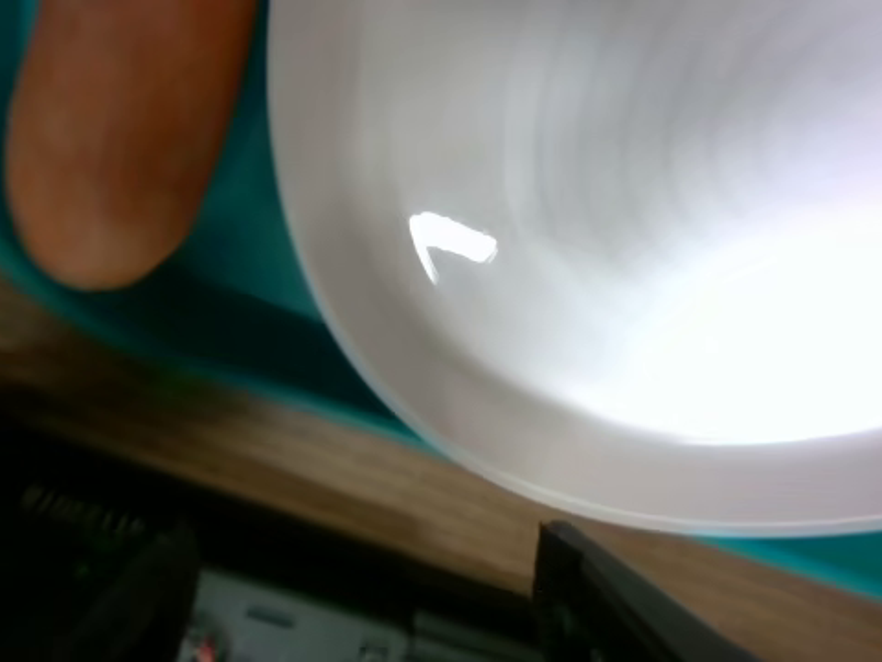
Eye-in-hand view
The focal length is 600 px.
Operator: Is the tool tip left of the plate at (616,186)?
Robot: Yes.
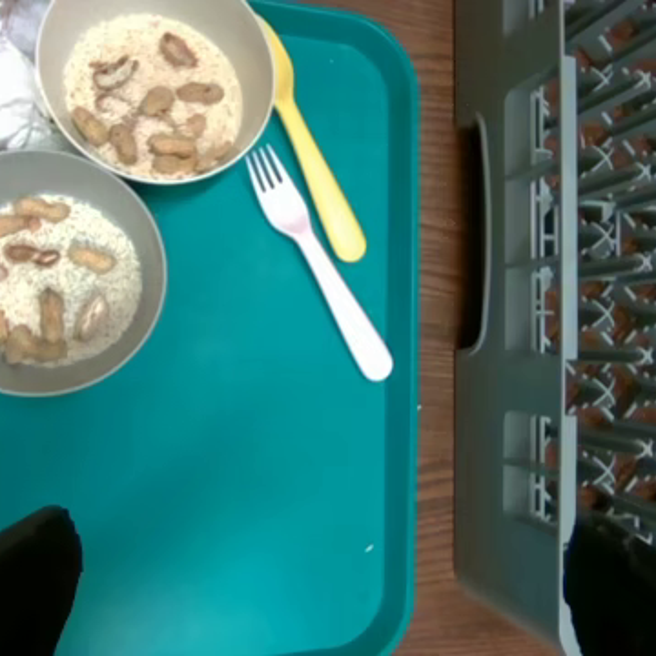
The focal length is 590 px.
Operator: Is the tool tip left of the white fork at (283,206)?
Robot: No.
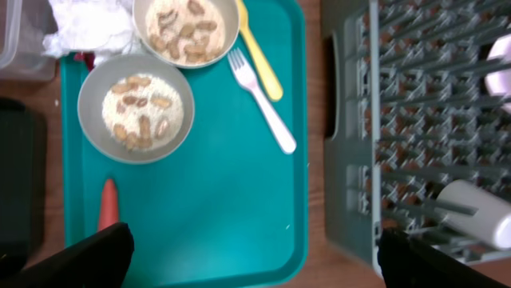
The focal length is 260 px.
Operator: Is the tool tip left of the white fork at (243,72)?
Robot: No.
